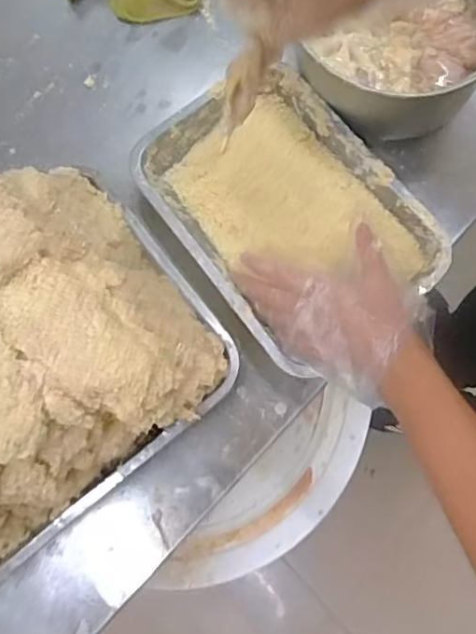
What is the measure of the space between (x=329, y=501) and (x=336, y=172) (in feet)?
1.43

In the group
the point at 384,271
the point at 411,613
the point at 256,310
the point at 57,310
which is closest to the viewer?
the point at 57,310

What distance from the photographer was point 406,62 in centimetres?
58.4

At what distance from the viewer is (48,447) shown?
484mm

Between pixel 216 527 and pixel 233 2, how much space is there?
638mm

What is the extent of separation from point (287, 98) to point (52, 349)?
36.4cm

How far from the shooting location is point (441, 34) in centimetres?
56.7

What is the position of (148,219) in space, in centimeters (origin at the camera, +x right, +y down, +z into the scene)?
(-9.7, -11.5, 63.9)

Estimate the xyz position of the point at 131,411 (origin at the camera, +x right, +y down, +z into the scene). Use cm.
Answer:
(-8.0, 6.6, 47.3)

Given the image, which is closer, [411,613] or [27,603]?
[27,603]

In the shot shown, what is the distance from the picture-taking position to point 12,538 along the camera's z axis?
22.02 inches

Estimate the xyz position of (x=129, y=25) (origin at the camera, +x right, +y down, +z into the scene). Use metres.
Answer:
(-0.135, -0.367, 0.675)

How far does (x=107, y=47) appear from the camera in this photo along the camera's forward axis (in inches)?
26.56

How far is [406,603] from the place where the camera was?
1413 millimetres

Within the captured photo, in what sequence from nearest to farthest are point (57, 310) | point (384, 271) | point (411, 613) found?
point (57, 310) → point (384, 271) → point (411, 613)

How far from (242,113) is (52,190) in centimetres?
19.1

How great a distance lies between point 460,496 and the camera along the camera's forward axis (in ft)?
1.34

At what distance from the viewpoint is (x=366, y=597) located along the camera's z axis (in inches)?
56.07

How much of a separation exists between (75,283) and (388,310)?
0.26 meters

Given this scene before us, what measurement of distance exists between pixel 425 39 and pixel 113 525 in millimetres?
590

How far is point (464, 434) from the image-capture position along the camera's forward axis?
0.43m

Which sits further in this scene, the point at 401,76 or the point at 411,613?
the point at 411,613

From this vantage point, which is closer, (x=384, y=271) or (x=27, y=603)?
(x=384, y=271)
